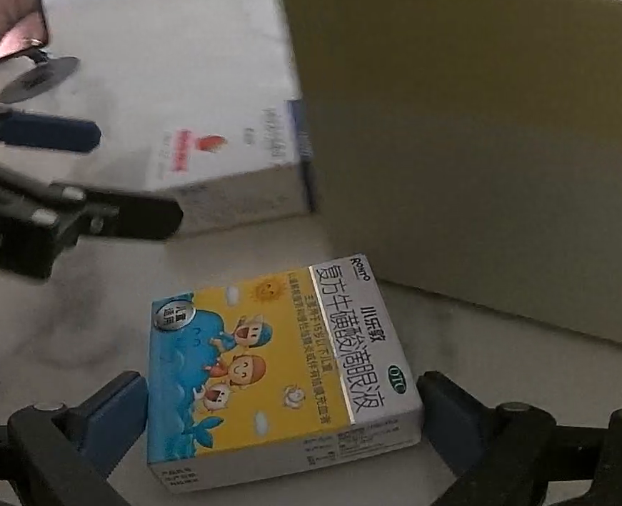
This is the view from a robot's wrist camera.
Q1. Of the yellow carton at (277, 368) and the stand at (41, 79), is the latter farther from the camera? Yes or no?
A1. Yes

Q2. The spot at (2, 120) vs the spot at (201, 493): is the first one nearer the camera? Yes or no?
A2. No

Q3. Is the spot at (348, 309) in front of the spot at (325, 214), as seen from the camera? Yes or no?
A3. Yes

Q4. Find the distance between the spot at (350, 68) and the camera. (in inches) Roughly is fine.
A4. 6 in

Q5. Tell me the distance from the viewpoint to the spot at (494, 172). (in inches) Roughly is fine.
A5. 6 in

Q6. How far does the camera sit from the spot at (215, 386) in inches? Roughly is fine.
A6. 5 in

